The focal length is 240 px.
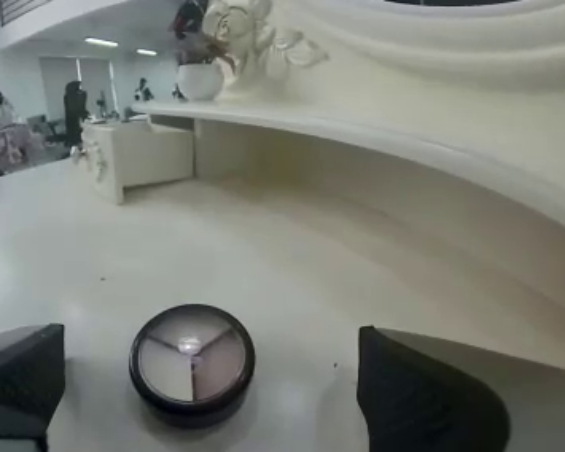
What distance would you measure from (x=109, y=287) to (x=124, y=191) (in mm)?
150

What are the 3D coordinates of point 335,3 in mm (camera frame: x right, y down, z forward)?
(66, -216, 191)

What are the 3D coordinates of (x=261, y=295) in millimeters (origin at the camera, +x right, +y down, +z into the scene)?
(-11, 40, 136)

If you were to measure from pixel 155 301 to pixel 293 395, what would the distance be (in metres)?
0.084

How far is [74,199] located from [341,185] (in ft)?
0.979

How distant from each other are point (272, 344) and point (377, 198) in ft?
0.610

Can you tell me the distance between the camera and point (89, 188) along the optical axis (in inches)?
8.86

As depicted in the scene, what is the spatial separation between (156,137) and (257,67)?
16.5cm

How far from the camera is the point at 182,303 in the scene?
0.395 feet

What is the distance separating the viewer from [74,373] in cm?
7.1

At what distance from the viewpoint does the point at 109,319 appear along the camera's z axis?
9.9 centimetres

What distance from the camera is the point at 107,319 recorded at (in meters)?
0.099

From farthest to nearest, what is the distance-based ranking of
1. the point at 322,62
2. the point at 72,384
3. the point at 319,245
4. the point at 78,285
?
the point at 322,62
the point at 319,245
the point at 78,285
the point at 72,384

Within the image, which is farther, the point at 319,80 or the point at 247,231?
the point at 319,80

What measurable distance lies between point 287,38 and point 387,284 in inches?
10.62

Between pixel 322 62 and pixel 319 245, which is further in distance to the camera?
pixel 322 62

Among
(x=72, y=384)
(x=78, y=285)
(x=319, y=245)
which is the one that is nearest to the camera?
(x=72, y=384)

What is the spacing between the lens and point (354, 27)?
0.612 ft

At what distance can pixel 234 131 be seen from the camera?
27.4 cm

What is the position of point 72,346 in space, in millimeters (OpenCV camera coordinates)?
(-95, 61, 80)

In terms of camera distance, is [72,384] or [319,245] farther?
[319,245]

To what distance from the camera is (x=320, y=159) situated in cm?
26.9

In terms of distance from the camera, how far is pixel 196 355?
0.085 meters
